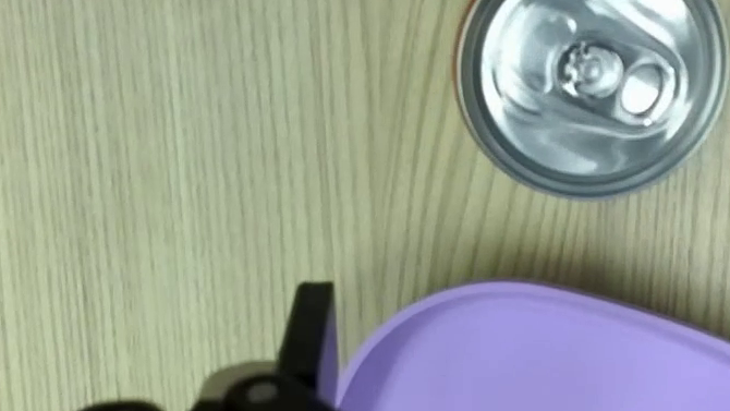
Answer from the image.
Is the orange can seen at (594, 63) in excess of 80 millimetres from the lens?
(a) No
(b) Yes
b
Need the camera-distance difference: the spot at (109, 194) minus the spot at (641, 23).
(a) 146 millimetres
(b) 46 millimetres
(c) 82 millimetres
a
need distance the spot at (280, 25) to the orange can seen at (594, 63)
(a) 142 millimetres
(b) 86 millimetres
a
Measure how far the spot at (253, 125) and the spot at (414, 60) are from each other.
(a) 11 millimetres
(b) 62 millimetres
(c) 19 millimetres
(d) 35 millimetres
b
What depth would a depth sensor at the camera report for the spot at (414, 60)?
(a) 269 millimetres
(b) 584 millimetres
a
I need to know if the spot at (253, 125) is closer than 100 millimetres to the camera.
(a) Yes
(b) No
b
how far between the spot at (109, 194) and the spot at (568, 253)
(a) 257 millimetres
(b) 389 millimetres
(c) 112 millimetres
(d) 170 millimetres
d
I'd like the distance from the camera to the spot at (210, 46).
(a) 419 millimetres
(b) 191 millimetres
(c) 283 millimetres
c
